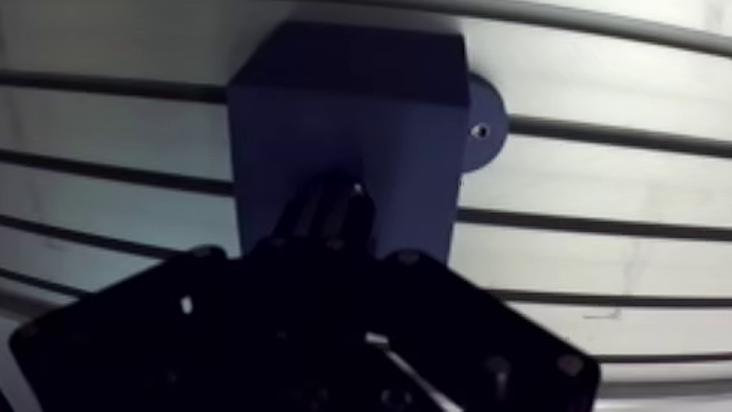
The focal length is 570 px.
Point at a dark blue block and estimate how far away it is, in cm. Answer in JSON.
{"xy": [347, 94], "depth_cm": 16.7}
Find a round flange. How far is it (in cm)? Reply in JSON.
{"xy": [487, 112], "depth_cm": 23.4}
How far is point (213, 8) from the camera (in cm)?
22.2
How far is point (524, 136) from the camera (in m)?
0.25
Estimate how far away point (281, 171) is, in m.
0.18
